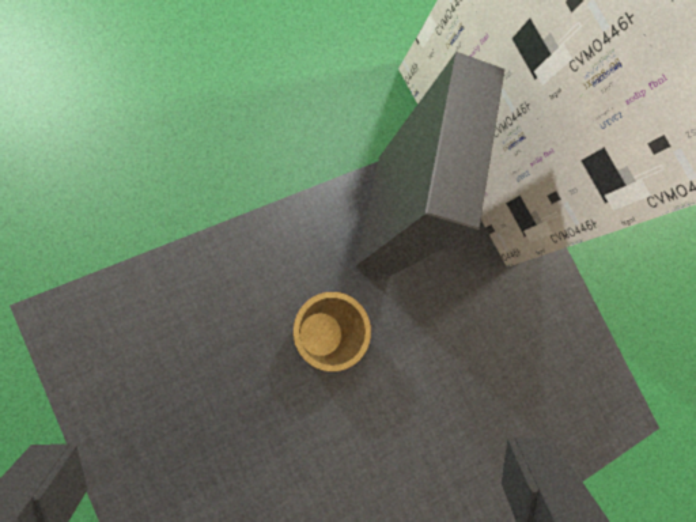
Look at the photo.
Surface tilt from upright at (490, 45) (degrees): 0°
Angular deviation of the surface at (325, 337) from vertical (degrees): 90°
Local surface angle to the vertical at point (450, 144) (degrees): 90°
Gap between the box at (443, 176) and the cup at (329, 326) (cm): 3 cm
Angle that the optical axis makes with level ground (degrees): 73°
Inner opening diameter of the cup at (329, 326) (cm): 4 cm
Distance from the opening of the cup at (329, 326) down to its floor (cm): 4 cm
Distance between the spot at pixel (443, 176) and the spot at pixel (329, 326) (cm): 15 cm
